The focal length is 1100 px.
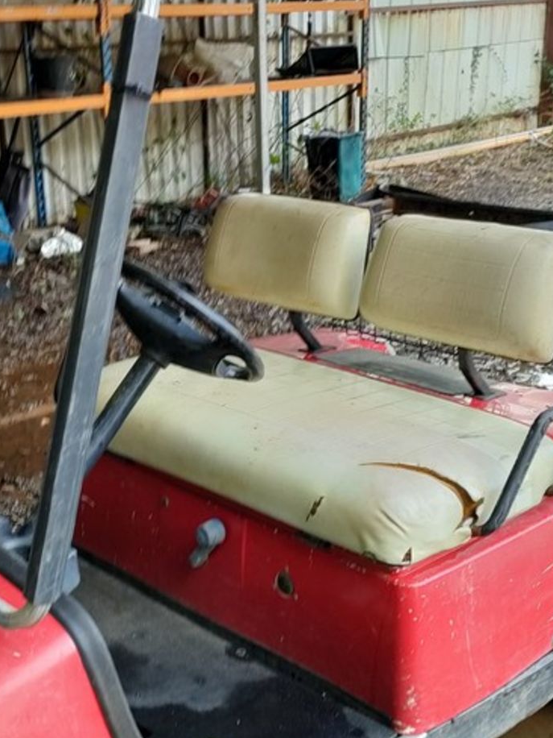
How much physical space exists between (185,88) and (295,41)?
361 cm

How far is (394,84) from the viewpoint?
44.5 ft

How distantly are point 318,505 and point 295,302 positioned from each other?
109cm

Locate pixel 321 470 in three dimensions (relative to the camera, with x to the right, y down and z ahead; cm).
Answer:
(10, 23, 246)

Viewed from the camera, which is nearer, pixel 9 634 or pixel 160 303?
pixel 9 634

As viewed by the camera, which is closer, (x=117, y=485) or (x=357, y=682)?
(x=357, y=682)

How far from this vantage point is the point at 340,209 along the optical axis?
338 centimetres

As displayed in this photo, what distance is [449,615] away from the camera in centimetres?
237

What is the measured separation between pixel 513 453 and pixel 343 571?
54 cm

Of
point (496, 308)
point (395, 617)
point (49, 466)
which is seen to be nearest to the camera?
point (49, 466)

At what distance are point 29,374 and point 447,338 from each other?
3.60 meters

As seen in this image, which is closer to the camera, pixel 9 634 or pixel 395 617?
pixel 9 634

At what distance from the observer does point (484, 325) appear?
286 cm

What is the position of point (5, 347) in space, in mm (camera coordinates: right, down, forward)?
(-1637, -130, 6520)

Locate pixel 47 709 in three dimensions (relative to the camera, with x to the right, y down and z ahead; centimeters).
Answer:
(-37, 55, 172)

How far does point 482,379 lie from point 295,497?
0.97 meters

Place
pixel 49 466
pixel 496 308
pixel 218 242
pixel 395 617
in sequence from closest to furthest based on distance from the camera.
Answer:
pixel 49 466 → pixel 395 617 → pixel 496 308 → pixel 218 242

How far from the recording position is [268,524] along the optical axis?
253cm

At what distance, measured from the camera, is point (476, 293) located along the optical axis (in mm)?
2902

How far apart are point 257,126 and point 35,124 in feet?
19.2

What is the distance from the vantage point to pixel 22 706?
5.53ft

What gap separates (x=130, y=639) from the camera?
2644 millimetres

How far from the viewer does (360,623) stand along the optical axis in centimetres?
238
